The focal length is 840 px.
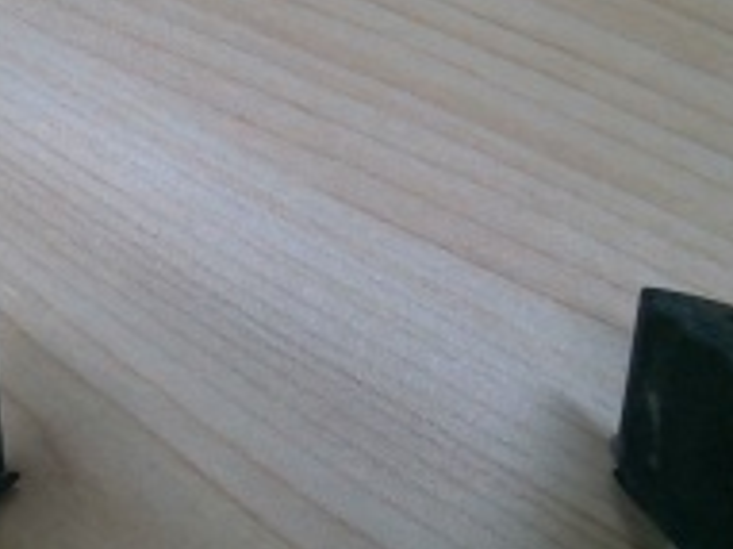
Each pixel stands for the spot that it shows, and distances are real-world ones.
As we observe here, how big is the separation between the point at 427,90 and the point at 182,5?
1.72 inches

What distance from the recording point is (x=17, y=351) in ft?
0.34

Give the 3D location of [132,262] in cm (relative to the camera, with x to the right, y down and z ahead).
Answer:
(-3.3, -0.2, 11.3)

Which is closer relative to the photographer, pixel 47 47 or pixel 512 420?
pixel 512 420

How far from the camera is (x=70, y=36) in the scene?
0.434ft

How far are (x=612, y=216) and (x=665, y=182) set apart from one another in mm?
11

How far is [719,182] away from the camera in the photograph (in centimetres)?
13.4

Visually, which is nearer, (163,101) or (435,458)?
(435,458)

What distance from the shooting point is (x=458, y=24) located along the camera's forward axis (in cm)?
14.4

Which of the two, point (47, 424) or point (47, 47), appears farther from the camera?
point (47, 47)

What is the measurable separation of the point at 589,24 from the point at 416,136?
4.0 centimetres

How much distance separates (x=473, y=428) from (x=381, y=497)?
15 millimetres

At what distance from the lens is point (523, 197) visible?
0.13 meters

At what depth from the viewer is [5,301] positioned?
10.8 centimetres

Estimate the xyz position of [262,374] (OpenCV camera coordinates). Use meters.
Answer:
(-0.014, 0.013, 0.108)

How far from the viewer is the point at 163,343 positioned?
0.11 metres

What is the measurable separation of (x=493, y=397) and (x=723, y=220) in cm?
4.7

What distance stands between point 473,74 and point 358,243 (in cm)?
3.8

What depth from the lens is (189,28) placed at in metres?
0.14

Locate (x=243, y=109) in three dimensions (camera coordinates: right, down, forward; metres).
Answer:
(-0.019, -0.026, 0.129)

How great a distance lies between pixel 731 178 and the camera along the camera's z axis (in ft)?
0.44
